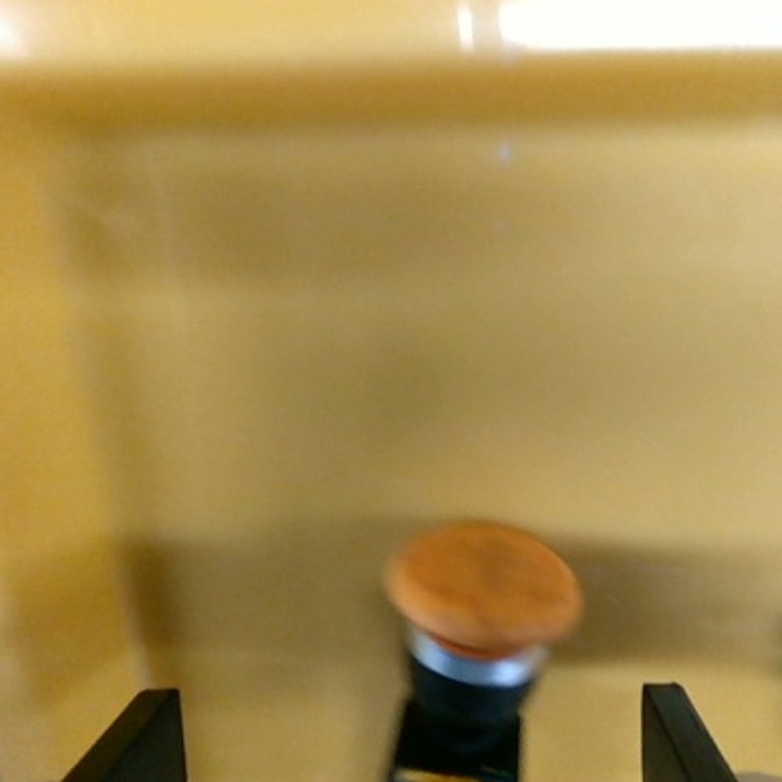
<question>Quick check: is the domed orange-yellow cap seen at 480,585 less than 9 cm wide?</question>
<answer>Yes</answer>
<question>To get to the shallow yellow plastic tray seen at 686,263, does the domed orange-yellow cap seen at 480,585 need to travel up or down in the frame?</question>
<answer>up</answer>
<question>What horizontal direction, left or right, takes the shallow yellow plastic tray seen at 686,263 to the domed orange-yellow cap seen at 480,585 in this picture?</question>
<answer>left</answer>
